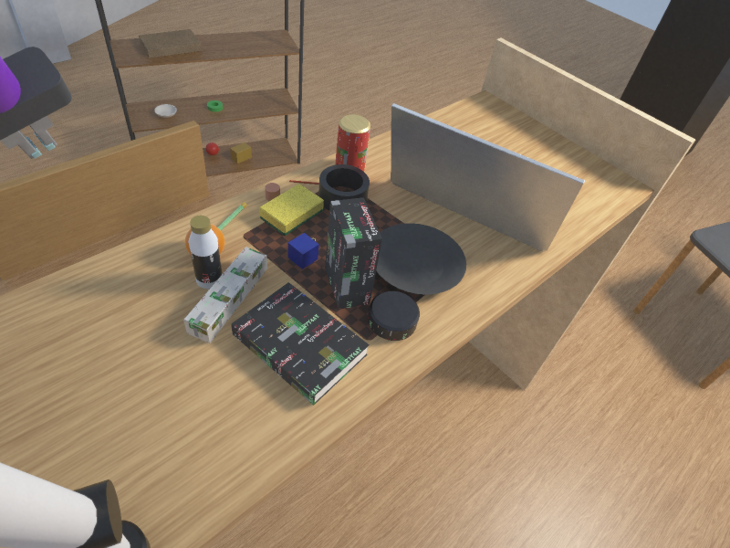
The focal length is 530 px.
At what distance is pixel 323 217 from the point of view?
1.055 meters

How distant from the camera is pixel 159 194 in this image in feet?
7.391

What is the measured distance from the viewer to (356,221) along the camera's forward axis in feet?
2.690

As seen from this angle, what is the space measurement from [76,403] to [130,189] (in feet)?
5.225

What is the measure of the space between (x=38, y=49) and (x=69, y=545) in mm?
520

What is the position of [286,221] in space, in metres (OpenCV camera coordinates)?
(-0.148, -0.099, 0.993)

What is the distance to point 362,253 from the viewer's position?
0.813 meters

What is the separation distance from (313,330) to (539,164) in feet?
1.521

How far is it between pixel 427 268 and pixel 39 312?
2.154 ft

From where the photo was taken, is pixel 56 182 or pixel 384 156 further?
pixel 56 182

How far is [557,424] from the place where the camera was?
6.128 feet

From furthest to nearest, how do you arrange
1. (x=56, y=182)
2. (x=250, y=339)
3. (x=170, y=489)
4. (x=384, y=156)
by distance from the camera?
(x=56, y=182) > (x=384, y=156) > (x=250, y=339) > (x=170, y=489)

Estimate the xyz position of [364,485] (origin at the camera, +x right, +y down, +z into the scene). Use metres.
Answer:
(-0.001, 0.663, 1.648)

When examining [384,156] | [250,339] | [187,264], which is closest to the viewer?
[250,339]

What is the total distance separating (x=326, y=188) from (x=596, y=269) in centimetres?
85.9

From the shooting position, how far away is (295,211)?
1.014 metres

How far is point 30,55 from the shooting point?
1.939 ft

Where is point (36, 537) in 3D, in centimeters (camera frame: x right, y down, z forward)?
(-22.9, 18.3, 36.6)

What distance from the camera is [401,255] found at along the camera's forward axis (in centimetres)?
100.4

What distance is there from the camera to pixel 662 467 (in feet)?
5.914

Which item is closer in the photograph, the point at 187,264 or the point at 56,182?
the point at 187,264

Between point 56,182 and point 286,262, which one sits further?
point 56,182

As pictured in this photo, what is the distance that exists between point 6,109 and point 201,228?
0.970 ft
